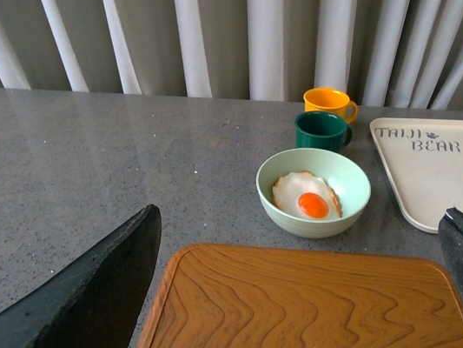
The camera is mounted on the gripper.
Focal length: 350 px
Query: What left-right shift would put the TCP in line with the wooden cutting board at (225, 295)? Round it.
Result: 0.05 metres left
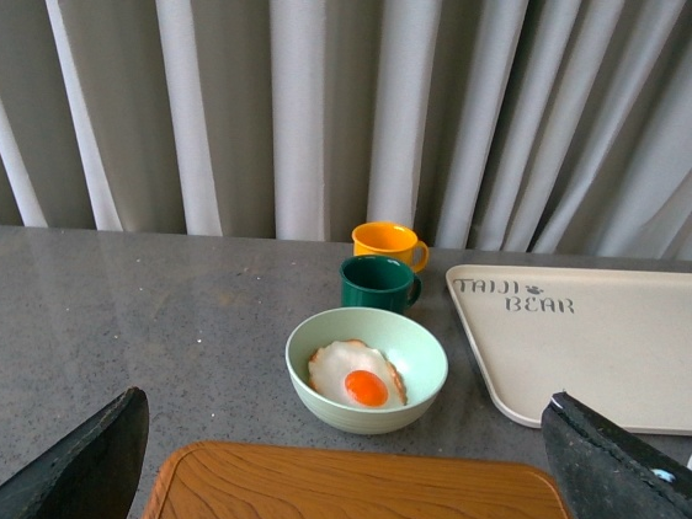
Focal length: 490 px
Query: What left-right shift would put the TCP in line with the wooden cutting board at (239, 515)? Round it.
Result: 0.05 metres left
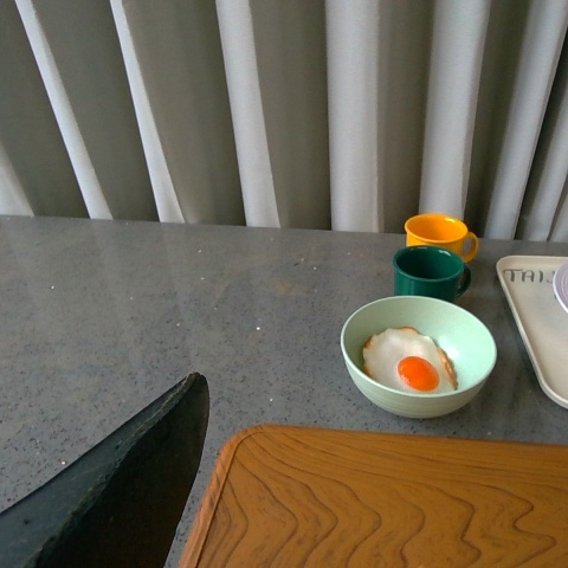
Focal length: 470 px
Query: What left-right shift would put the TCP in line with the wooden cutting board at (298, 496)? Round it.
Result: 0.04 metres left
